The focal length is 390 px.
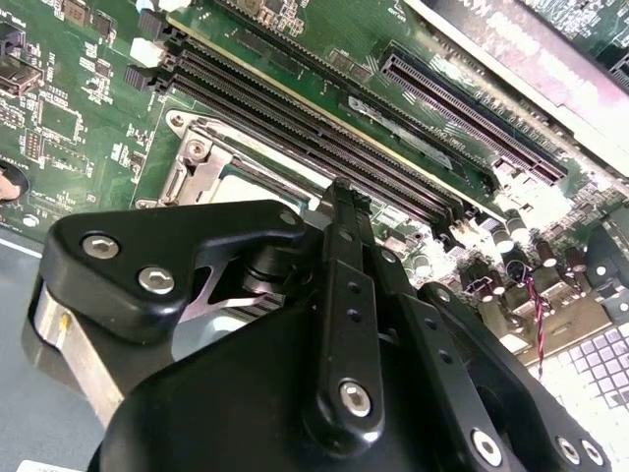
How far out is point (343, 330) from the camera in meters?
0.076

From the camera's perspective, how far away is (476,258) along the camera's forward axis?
20.5cm

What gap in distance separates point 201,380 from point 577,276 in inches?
8.09

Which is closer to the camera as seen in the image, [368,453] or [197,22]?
[368,453]

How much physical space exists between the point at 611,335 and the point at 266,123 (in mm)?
182

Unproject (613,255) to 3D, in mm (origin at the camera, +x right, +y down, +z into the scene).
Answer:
(141, 10, 181)

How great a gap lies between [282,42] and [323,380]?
0.386ft

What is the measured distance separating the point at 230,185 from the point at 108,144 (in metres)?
0.058

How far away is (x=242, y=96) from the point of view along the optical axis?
0.150m

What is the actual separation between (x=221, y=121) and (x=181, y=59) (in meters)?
0.028

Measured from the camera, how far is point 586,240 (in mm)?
191

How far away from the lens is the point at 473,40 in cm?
7.2

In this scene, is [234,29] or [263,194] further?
[263,194]

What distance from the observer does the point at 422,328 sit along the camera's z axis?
87 mm

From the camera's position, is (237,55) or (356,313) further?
(237,55)

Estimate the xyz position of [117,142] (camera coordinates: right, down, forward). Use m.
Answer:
(-0.088, -0.041, 0.174)

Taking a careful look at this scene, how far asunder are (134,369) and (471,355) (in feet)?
0.260

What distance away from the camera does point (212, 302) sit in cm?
10.0

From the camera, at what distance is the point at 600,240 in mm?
186

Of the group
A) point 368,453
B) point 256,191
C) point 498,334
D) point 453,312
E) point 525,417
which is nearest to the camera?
point 368,453

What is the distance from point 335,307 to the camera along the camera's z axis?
0.082 m

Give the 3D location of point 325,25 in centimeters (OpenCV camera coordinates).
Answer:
(0.5, -7.3, 13.6)

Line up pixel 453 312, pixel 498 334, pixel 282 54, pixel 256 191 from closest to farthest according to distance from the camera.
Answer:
pixel 453 312 < pixel 282 54 < pixel 256 191 < pixel 498 334
